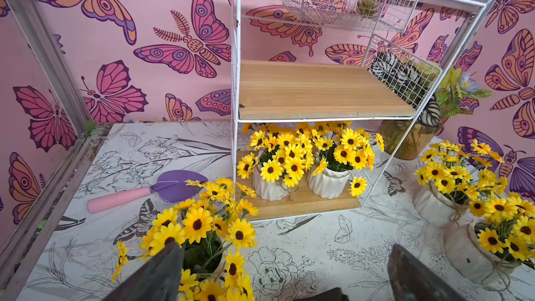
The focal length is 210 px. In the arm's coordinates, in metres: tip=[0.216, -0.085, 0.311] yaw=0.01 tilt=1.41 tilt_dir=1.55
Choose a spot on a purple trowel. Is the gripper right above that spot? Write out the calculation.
Purple trowel: pixel (171, 186)
Where the gripper would land: below the image
Offset right in the image: about -0.198 m
Offset up in the image: about 0.248 m
Image right, in the arm's axes = (cos(yaw), sin(yaw)) = (cos(0.01), sin(0.01)) = (1.000, 0.010)
Image up, in the arm's axes = (-sin(yaw), cos(yaw)) = (-0.010, 1.000)
Move = offset right * image right + offset up * image up = -0.198 * (1.000, 0.010) + 0.248 * (-0.010, 1.000) = (-0.200, 0.246) m
New position = tip + move = (0.216, -0.085) + (-0.200, 0.246) = (0.016, 0.161) m
Length of the move = sqrt((-0.200)^2 + 0.246^2) = 0.317 m
Lined up (within 0.02 m)? 0.317 >= 0.02, so no
